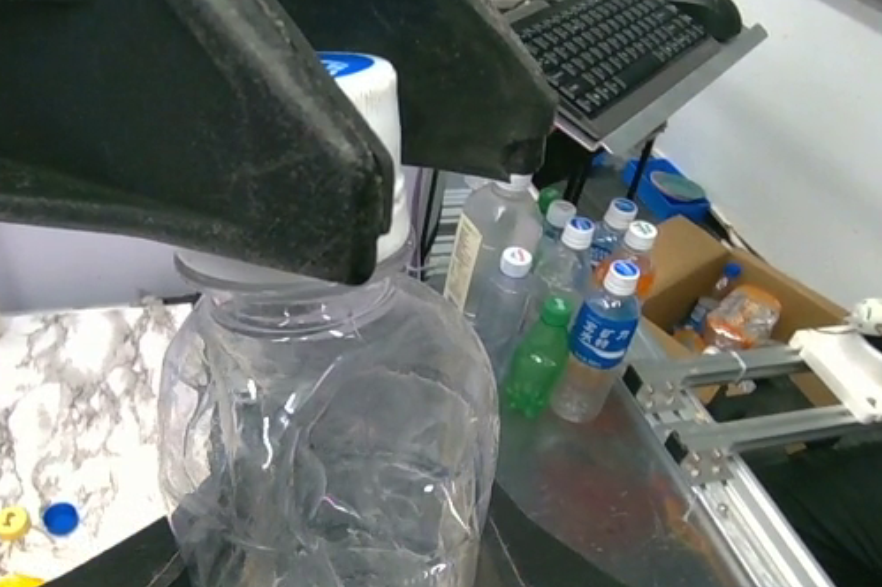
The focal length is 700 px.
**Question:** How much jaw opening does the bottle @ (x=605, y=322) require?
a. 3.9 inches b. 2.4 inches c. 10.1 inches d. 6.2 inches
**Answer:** b

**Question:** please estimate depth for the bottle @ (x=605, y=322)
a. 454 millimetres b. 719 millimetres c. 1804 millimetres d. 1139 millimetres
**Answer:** b

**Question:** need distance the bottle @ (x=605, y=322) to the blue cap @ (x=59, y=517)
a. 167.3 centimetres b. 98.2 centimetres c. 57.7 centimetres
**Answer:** c

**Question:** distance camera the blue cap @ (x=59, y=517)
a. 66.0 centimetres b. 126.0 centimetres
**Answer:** a

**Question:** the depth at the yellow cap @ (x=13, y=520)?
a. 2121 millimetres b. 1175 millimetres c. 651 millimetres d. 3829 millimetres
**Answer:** c

